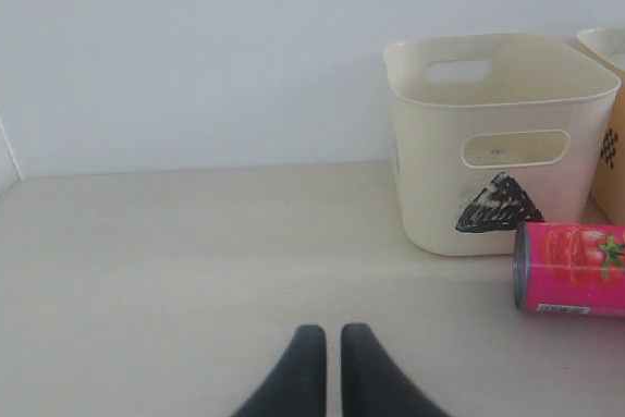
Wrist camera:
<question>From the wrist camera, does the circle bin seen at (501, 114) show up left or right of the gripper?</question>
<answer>Right</answer>
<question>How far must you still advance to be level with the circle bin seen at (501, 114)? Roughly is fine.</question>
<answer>30 cm</answer>
